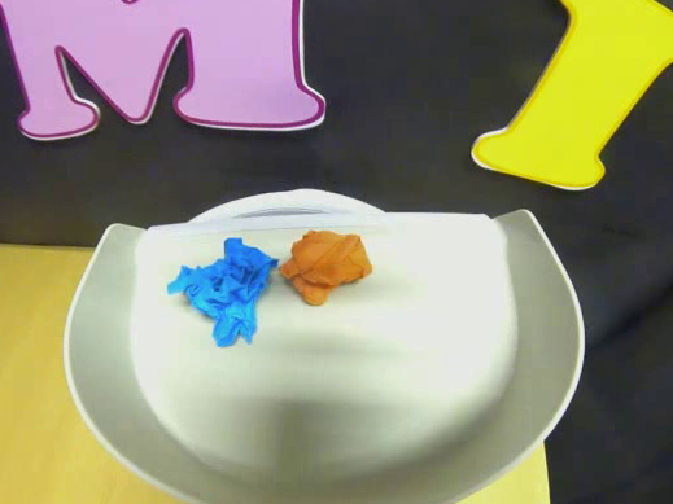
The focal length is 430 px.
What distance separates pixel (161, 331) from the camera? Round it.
It's about 6 in away.
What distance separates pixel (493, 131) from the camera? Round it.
It's about 14 in away.
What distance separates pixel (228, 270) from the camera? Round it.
It's about 7 in away.
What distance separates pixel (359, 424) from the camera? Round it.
It's about 5 in away.
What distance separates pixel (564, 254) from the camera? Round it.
It's about 18 in away.
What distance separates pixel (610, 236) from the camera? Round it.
It's about 17 in away.
